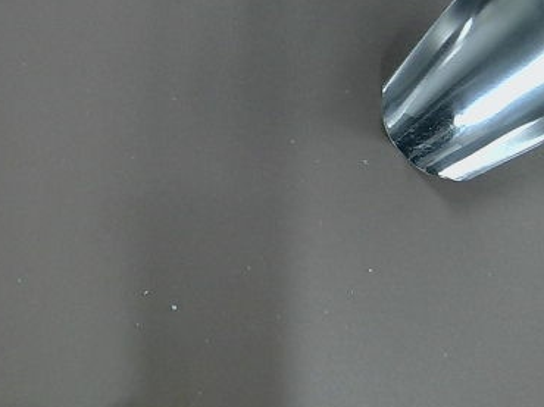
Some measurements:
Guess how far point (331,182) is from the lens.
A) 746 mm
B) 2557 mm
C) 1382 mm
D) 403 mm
D
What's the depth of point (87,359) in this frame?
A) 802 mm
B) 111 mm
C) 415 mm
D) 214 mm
C
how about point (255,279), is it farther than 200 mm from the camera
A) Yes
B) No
A
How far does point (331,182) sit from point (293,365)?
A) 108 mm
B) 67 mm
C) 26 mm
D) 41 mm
A
